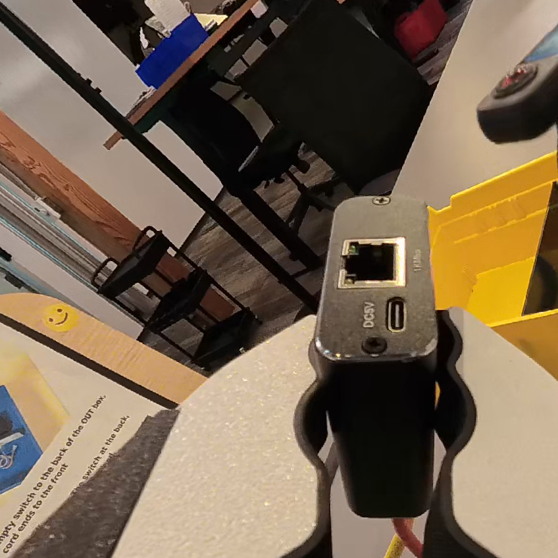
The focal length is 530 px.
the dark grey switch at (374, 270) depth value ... 11.1 centimeters
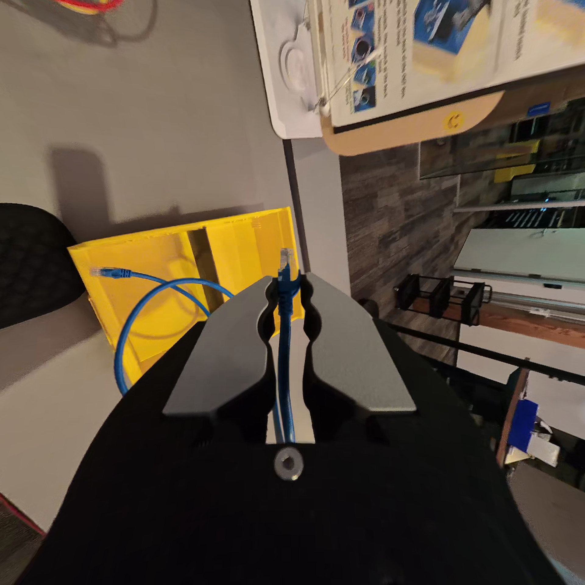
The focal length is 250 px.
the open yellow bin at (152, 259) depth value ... 37.6 centimeters
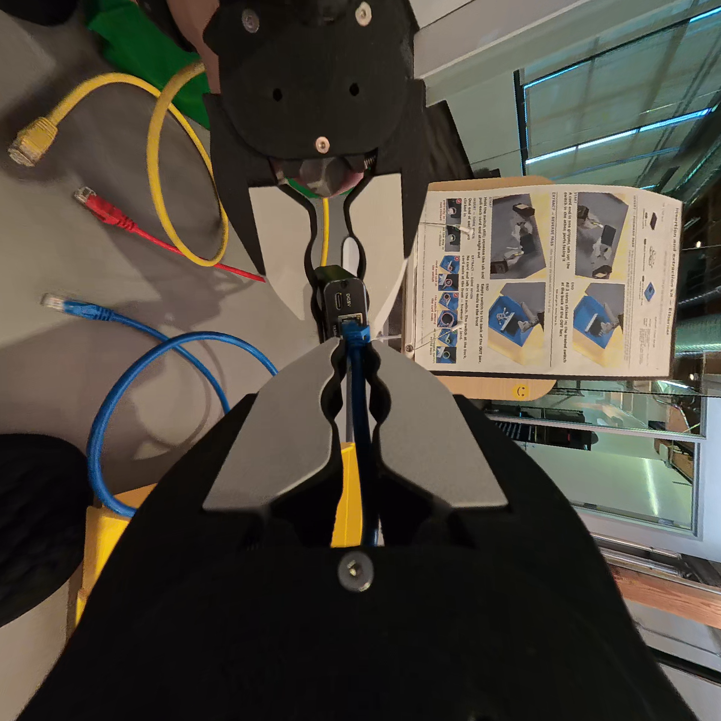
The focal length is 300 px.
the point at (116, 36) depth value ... 22.8 centimeters
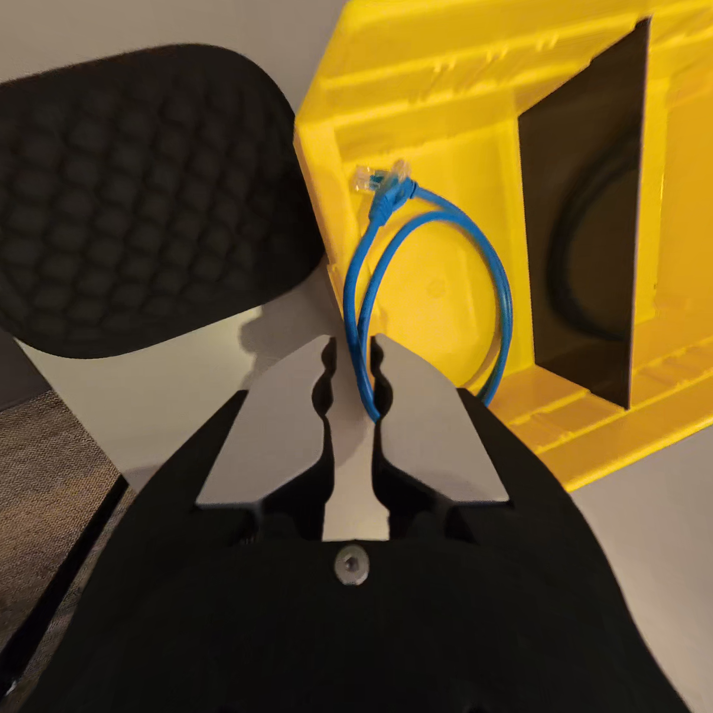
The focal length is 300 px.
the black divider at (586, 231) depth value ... 17.8 centimeters
